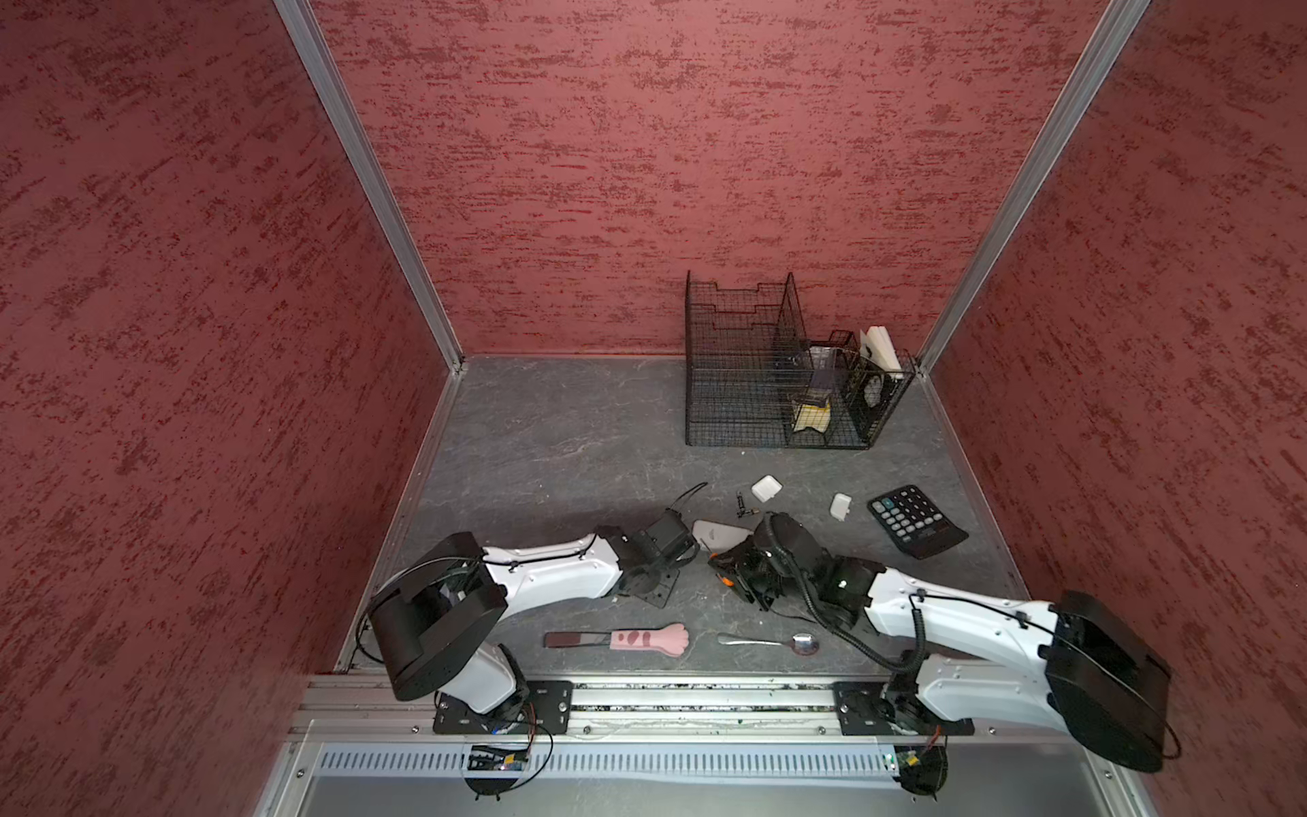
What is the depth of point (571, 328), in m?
1.207
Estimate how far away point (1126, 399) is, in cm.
73.3
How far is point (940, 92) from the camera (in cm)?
80.9
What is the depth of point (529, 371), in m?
1.213
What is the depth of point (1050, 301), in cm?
87.9
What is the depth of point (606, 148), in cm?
87.3
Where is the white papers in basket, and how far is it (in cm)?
(875, 343), 99.3 cm
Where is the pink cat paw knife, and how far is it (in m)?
(673, 639), 0.795 m
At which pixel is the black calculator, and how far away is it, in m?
(909, 516), 0.944 m
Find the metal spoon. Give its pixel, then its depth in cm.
(803, 642), 80.0 cm
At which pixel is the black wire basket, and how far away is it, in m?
(754, 378), 1.205 m
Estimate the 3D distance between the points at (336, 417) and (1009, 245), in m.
1.295
